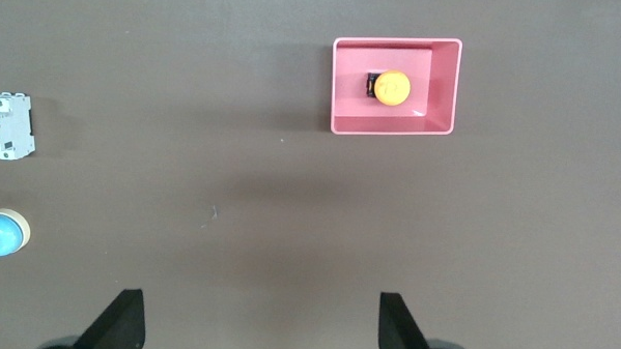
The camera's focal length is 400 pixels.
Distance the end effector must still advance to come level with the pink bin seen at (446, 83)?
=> That'd be 0.328 m.
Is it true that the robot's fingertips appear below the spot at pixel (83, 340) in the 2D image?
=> No.
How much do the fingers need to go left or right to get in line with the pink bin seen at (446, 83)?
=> Around 0.199 m right.
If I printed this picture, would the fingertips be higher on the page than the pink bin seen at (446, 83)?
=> No.
